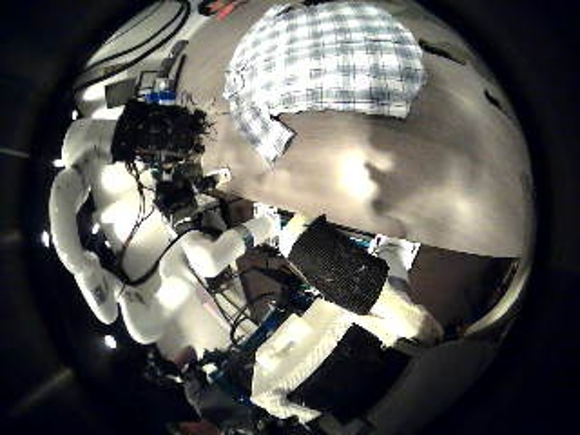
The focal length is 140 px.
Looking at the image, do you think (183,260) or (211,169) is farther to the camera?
(211,169)

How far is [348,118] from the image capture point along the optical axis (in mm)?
217

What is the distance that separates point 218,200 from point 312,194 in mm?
1858

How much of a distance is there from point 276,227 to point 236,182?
22.7 cm

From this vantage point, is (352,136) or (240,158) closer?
(352,136)

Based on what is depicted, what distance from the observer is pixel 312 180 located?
0.309m

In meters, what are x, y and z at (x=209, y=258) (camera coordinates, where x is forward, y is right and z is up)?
(0.321, -0.198, -0.116)

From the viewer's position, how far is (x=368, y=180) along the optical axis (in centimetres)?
24.0

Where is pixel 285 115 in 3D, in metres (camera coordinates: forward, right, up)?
(0.285, 0.001, 0.238)

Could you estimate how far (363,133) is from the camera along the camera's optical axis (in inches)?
8.40

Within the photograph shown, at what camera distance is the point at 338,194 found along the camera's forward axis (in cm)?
28.6

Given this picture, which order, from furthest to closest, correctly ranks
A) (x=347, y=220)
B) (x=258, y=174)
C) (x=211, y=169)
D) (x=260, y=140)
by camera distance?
(x=211, y=169) → (x=258, y=174) → (x=260, y=140) → (x=347, y=220)

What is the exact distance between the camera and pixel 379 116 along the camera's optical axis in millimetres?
184

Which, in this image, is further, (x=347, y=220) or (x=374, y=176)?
(x=347, y=220)

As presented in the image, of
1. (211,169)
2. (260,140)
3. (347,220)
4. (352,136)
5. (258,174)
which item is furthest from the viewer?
(211,169)

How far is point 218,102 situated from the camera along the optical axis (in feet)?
1.275

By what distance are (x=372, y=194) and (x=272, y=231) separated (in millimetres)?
375

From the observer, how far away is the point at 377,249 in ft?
1.096

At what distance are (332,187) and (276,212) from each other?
0.274 meters

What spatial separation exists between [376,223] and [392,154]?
142 mm

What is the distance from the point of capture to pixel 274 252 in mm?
570

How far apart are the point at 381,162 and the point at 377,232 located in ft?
0.482

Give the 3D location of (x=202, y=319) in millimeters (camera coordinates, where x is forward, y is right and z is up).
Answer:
(2993, -2467, -3158)
